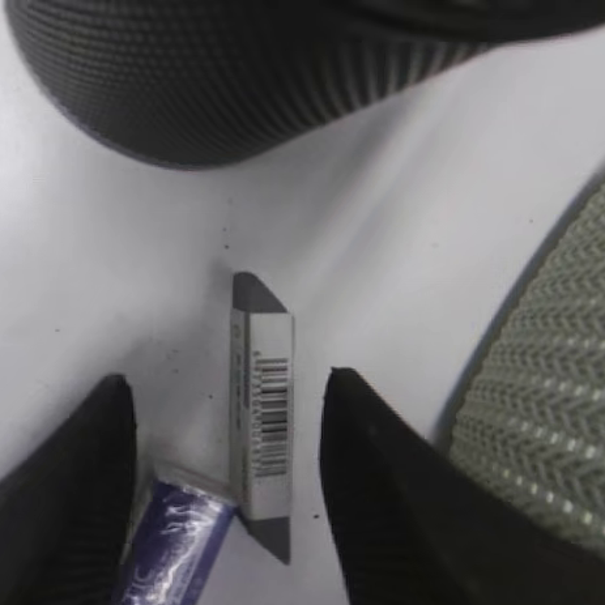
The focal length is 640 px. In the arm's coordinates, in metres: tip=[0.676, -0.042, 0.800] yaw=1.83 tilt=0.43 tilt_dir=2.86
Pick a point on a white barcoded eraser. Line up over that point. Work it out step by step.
White barcoded eraser: at (263, 405)
Spot straight below the gripper: (200, 390)
Offset right in the image ≈ 0.011 m
Offset up in the image ≈ -0.002 m
Image right, in the arm's axes = (cos(yaw), sin(yaw)) = (cos(1.83), sin(1.83)) = (-0.256, 0.967)
Image up, in the arm's axes = (-sin(yaw), cos(yaw)) = (-0.967, -0.256)
Move = offset right · image right + offset up · image up = 0.011 · (-0.256, 0.967) + (-0.002) · (-0.967, -0.256) = (-0.001, 0.011) m
New position = tip + move = (0.676, -0.042) + (-0.001, 0.011) = (0.675, -0.031) m
Length of the move = √((-0.001)² + 0.011²) = 0.011 m
Lined up before the move (within 0.02 m)? 0.011 < 0.02, so yes
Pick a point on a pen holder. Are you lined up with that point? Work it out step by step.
Pen holder: at (209, 65)
Spot straight below the gripper: (200, 390)
Offset right in the image ≈ -0.014 m
Offset up in the image ≈ 0.053 m
Image right, in the arm's axes = (cos(yaw), sin(yaw)) = (cos(1.83), sin(1.83)) = (-0.256, 0.967)
Image up, in the arm's axes = (-sin(yaw), cos(yaw)) = (-0.967, -0.256)
Move = offset right · image right + offset up · image up = -0.014 · (-0.256, 0.967) + 0.053 · (-0.967, -0.256) = (-0.048, -0.027) m
New position = tip + move = (0.676, -0.042) + (-0.048, -0.027) = (0.628, -0.069) m
Length of the move = √((-0.048)² + (-0.027)²) = 0.055 m
Lined up (within 0.02 m)? 0.055 ≥ 0.02, so no
